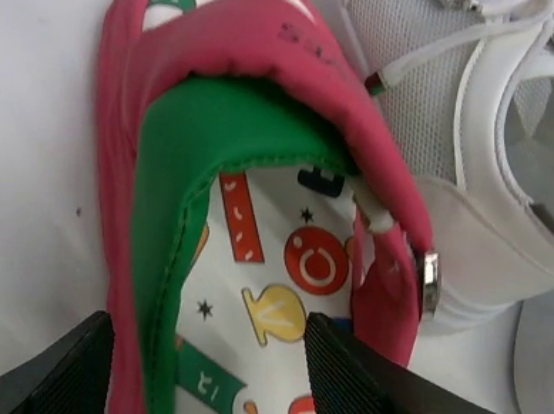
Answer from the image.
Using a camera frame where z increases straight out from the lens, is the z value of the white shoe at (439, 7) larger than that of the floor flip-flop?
Yes

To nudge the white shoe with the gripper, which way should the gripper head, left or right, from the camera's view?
Right

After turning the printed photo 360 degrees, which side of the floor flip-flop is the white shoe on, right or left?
Right

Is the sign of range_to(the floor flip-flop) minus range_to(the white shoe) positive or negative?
Negative

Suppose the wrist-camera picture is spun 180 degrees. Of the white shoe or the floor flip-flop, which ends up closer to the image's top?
The floor flip-flop

